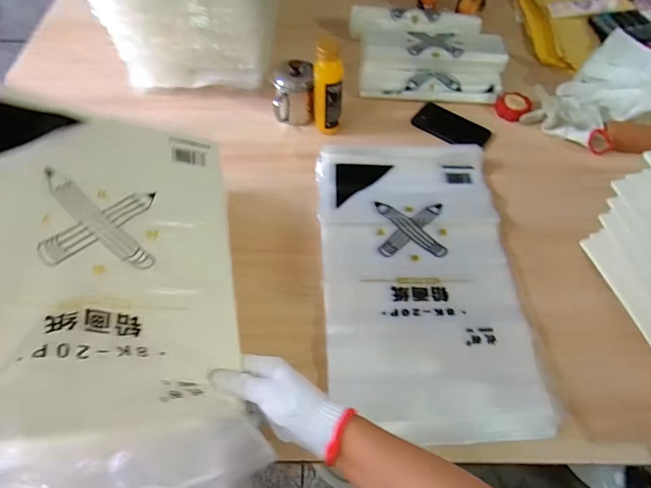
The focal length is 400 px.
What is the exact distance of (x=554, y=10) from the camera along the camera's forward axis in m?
0.917

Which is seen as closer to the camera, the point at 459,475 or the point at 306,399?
the point at 459,475

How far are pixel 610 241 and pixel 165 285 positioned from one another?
0.619m

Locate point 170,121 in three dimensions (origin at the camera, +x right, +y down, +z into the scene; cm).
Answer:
(-30.8, -24.4, 79.4)

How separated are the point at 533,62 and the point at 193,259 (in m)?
0.870

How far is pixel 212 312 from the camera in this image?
45.2 centimetres

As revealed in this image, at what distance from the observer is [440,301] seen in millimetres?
603

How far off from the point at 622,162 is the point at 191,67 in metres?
0.820

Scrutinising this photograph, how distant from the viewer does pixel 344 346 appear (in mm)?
585

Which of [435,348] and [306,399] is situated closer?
[306,399]

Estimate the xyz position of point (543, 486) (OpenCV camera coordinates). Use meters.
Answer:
(0.622, 0.695, 1.142)

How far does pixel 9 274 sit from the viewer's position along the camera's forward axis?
350 mm

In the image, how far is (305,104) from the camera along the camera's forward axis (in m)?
0.788

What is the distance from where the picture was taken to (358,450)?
0.372 meters

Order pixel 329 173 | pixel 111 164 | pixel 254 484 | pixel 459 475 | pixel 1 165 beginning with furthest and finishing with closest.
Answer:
pixel 254 484
pixel 329 173
pixel 111 164
pixel 1 165
pixel 459 475

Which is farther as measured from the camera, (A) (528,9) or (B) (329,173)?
(A) (528,9)

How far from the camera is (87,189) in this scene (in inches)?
17.22

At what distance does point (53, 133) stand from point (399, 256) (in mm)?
486

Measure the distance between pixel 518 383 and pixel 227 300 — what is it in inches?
15.70

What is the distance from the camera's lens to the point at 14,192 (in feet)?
1.258

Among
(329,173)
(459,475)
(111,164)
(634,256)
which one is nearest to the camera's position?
(459,475)

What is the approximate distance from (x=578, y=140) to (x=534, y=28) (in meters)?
0.348

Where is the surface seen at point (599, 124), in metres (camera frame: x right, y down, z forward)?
(0.512, -0.223, 0.748)
